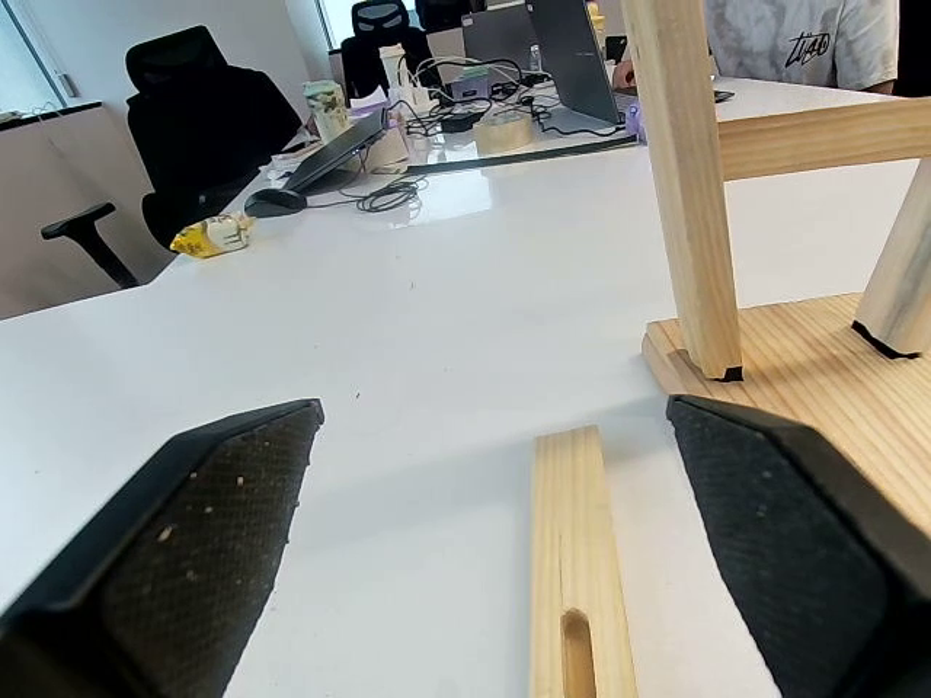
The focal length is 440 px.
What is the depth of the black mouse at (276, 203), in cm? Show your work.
Actual size ≈ 9.9 cm
Edges: (246, 203), (306, 203)
Size in pixels = 306 - 246 = 60 px
Distance = focal length * actual size / size in pixels = 440 * 9.9 / 60 = 72.6 cm
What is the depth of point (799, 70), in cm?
90.2
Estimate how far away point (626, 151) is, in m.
0.68
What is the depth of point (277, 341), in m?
0.39
